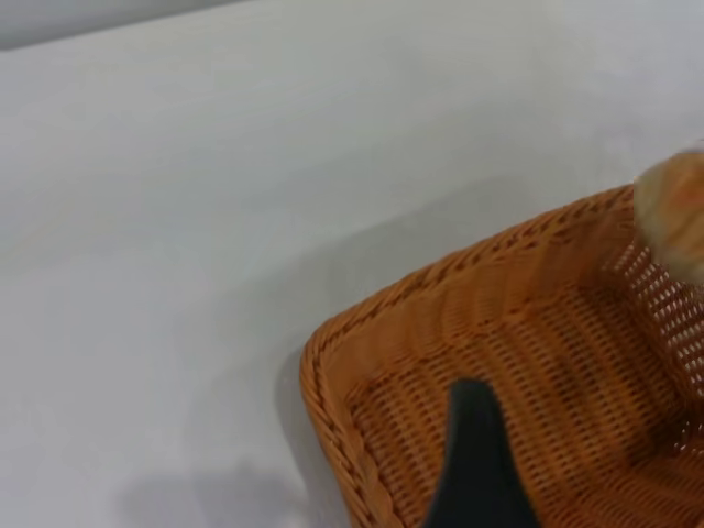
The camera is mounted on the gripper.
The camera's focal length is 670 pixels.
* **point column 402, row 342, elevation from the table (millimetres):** 38
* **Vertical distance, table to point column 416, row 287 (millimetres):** 86
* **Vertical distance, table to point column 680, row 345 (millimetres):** 35
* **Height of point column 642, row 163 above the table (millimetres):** 0
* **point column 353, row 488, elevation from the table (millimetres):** 93
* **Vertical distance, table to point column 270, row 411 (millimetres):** 0
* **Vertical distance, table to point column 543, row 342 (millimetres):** 17
